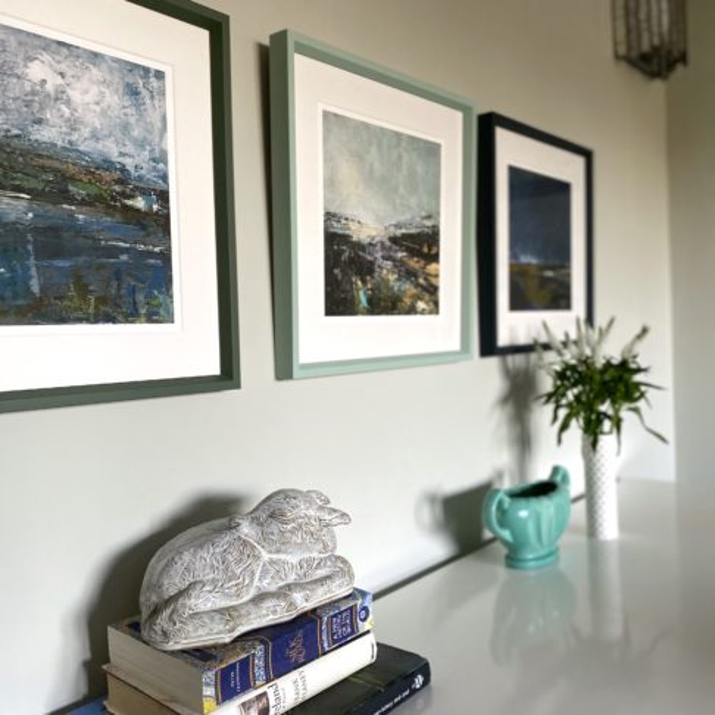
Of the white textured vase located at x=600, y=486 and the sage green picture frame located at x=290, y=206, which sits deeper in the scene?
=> white textured vase
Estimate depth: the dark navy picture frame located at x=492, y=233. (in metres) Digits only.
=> 1.918
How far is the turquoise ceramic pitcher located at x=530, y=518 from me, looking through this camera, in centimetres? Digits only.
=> 174.6
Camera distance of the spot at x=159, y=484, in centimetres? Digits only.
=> 142.2
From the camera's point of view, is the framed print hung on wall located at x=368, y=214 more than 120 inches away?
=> no
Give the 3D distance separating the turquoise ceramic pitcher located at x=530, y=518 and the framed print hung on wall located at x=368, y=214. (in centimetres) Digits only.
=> 52.8
